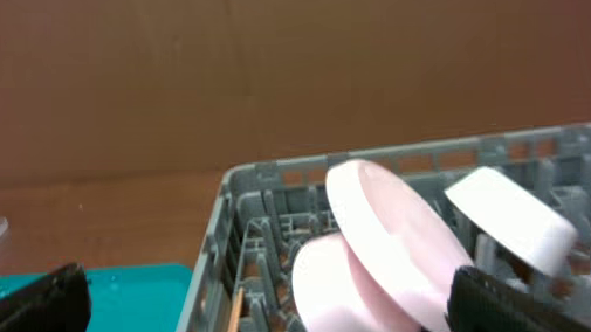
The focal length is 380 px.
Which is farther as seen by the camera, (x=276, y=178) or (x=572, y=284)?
(x=276, y=178)

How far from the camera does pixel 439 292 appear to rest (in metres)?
0.282

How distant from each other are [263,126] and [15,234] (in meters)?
0.474

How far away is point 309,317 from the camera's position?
0.994 feet

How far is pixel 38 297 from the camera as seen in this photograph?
7.3 cm

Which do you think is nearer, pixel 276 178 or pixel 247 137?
pixel 276 178

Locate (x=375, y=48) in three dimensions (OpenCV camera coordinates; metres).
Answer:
(0.125, -0.187, 0.603)

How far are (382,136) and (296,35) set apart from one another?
229 mm

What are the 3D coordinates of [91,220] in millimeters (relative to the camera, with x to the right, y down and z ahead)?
(-353, 95, 636)

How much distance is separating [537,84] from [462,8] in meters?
0.178

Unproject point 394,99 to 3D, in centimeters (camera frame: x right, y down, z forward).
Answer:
(16.5, -11.1, 64.3)

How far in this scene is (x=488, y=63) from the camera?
1.994 feet

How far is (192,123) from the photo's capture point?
2.239 feet

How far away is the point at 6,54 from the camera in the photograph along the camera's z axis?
63.5 centimetres

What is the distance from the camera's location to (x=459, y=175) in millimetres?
477

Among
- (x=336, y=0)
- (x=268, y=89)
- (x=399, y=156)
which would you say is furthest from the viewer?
(x=268, y=89)

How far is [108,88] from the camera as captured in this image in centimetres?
65.6

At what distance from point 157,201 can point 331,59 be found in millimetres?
386

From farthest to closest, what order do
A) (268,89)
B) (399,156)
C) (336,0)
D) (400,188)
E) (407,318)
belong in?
(268,89) → (336,0) → (399,156) → (400,188) → (407,318)

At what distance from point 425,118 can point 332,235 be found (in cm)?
38.8

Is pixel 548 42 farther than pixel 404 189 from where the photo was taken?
Yes

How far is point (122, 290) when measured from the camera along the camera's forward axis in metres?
0.482

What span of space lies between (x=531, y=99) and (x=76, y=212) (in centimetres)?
80.3
